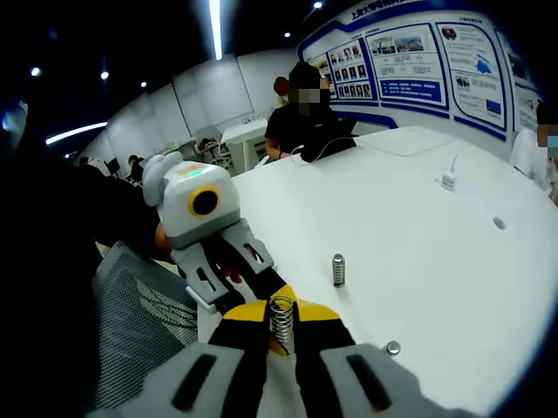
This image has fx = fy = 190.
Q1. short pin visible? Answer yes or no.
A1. yes

